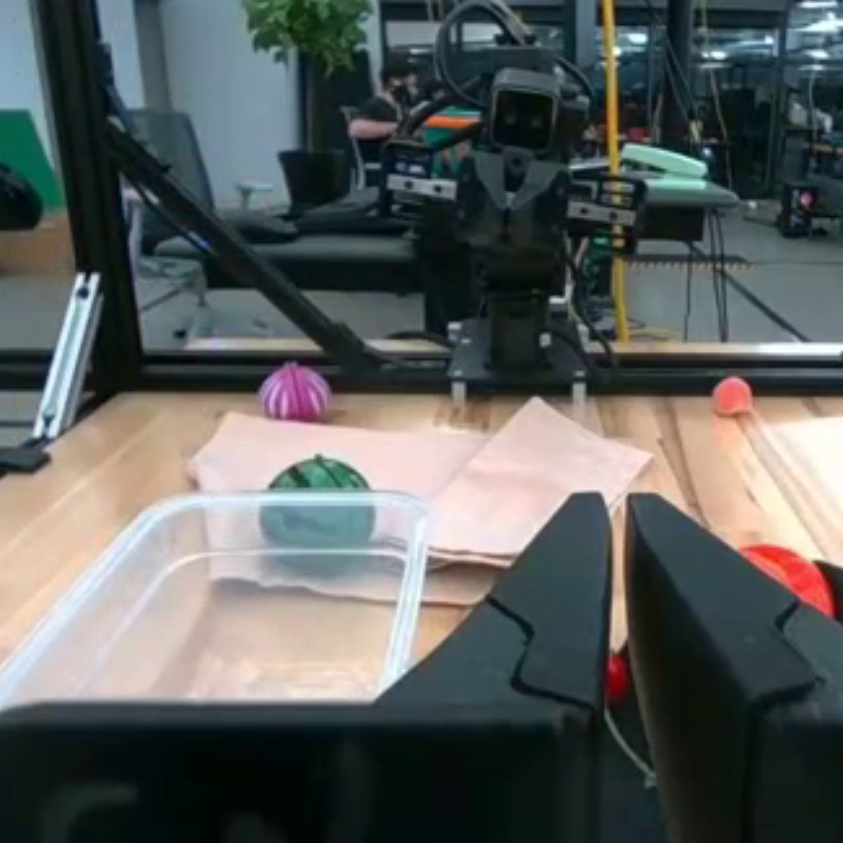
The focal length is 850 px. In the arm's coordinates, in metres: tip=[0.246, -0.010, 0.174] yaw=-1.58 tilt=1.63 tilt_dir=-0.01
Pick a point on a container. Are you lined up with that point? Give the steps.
Container: pixel (216, 613)
Going straight down, the gripper lands: below the picture
Offset right in the picture ≈ -0.177 m
Offset up in the picture ≈ 0.280 m
Picture right, in the arm's axes = (cos(yaw), sin(yaw)) = (cos(-1.58), sin(-1.58)) = (-0.009, -1.000)
Picture up, in the arm's axes = (-sin(yaw), cos(yaw)) = (1.000, -0.009)
Move = offset right · picture right + offset up · picture up = -0.177 · (-0.009, -1.000) + 0.280 · (1.000, -0.009) = (0.282, 0.174) m
Target = tip + move = (0.246, -0.010) + (0.282, 0.174) = (0.528, 0.164) m
Distance to move = √(0.282² + 0.174²) = 0.331 m
Lined up (within 0.02 m)? 0.331 ≥ 0.02, so no
